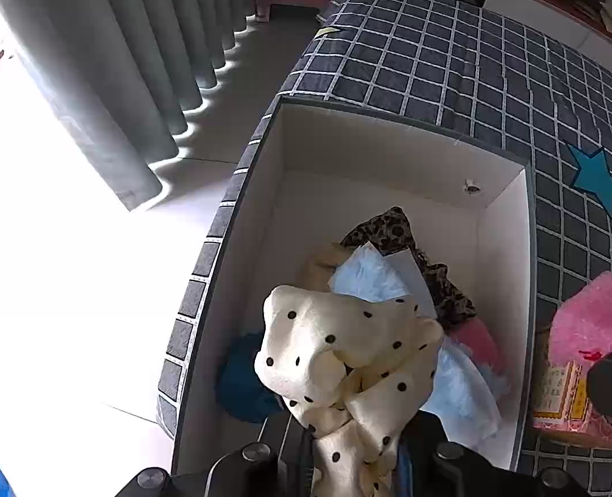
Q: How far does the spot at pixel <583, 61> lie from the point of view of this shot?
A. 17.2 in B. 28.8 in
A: A
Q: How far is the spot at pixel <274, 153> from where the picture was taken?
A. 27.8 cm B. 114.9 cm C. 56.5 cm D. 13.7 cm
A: A
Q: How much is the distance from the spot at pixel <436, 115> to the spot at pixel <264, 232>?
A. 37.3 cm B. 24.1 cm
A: B
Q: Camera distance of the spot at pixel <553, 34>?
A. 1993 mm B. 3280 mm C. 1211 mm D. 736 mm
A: C
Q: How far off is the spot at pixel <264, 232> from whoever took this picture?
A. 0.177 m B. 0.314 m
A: B
